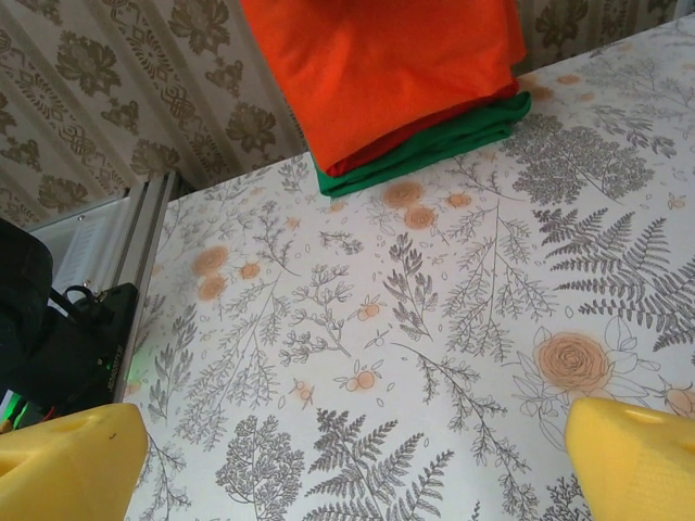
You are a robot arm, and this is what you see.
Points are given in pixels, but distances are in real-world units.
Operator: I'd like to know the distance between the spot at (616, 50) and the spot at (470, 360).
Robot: Approx. 43.1 cm
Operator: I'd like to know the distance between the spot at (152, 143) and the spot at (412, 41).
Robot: Approx. 38.5 cm
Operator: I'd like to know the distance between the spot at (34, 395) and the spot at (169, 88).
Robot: Approx. 37.1 cm
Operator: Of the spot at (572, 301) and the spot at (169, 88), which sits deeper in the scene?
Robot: The spot at (169, 88)
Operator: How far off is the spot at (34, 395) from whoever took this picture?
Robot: Approx. 31.9 cm
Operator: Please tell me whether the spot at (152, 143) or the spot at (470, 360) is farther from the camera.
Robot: The spot at (152, 143)
